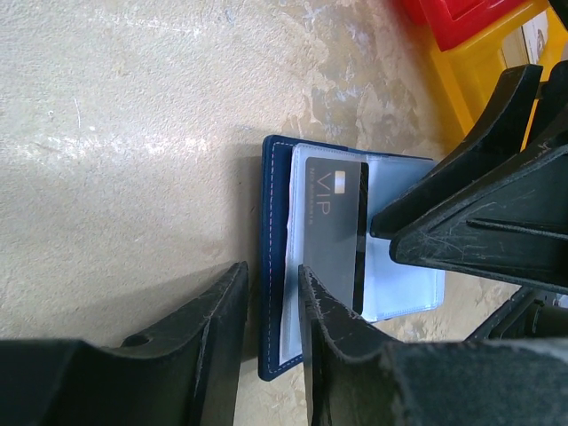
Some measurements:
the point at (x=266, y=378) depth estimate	6.0 in
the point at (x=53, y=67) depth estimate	4.1 in
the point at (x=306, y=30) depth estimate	6.7 in
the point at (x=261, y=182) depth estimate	6.2 in
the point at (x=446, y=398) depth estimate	1.2 in
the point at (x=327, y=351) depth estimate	2.5 in
